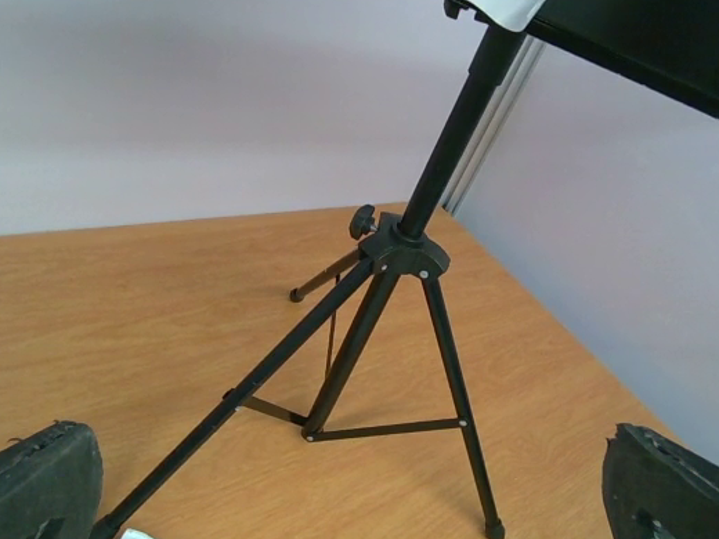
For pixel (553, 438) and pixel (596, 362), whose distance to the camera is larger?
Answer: pixel (596, 362)
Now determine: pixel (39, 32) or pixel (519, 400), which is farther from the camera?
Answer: pixel (519, 400)
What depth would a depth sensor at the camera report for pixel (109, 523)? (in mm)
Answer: 403 millimetres
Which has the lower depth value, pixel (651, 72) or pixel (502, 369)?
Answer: pixel (651, 72)
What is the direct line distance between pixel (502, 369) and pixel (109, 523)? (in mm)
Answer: 507 millimetres
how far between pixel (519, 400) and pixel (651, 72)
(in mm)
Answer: 530 millimetres
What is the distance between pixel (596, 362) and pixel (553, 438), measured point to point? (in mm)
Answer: 206 millimetres
